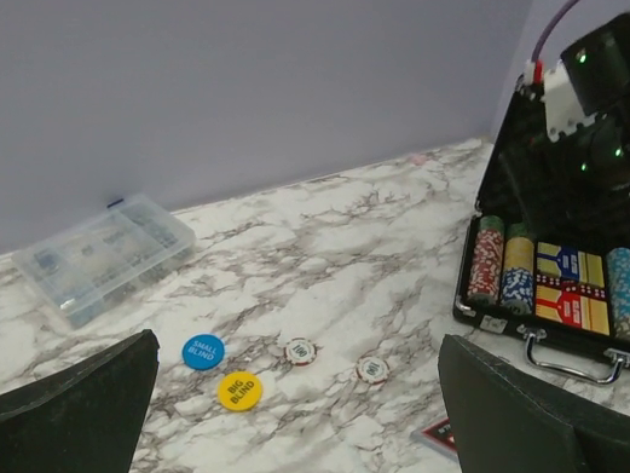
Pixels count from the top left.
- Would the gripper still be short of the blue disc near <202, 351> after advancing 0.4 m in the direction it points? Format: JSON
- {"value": false}
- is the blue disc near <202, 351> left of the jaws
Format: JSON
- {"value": true}
